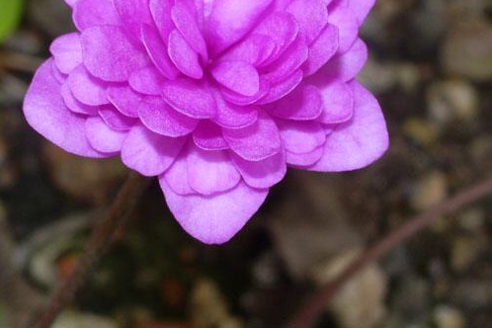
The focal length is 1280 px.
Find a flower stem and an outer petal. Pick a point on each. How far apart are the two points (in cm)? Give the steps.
Flower stem: pixel (94, 249), depth: about 10.3 cm
Outer petal: pixel (214, 211), depth: about 9.3 cm
Gap in the image plane: about 1.1 cm
Depth gap = 10.3 - 9.3 = 1.0 cm
Total distance = sqrt(gap in the image plane^2 + depth gap^2) = sqrt(1.1^2 + 1.0^2) = 1.5 cm
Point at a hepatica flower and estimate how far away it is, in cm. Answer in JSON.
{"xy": [210, 50], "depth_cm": 9.3}
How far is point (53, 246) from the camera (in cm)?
13.6
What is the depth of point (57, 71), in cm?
9.5
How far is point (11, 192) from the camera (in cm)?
14.0
